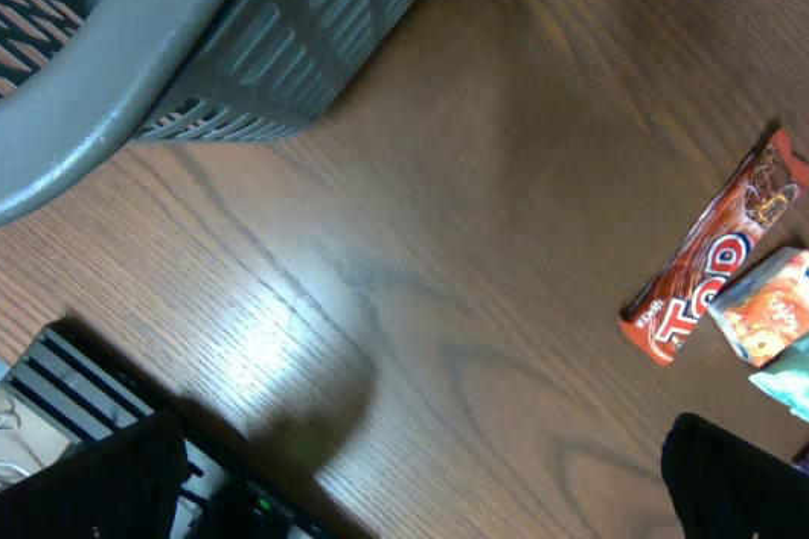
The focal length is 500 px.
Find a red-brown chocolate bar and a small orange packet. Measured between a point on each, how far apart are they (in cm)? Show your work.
Red-brown chocolate bar: at (770, 181), depth ≈ 33.6 cm
Small orange packet: at (782, 297), depth ≈ 33.3 cm
Difference across the image ≈ 8.0 cm
Depth difference = 33.6 - 33.3 = 0.3 cm
Total distance = √(difference across the image² + depth difference²) = √(8.0² + 0.3²) = 8.0 cm
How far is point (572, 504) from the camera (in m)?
0.39
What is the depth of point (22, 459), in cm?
37.8
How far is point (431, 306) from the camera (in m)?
0.37
